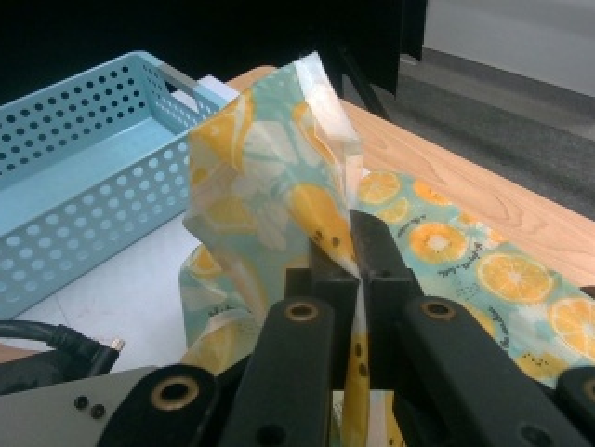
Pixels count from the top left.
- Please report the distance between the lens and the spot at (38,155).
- It's about 46.7 centimetres away.
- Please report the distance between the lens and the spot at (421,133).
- It's about 144.1 centimetres away.
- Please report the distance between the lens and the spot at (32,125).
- It's about 45.0 centimetres away.
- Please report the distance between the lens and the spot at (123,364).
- It's about 30.5 centimetres away.
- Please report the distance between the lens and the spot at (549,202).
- It's about 37.1 centimetres away.
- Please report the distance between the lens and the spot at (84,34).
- It's about 86.5 centimetres away.
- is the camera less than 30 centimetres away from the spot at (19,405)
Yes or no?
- yes
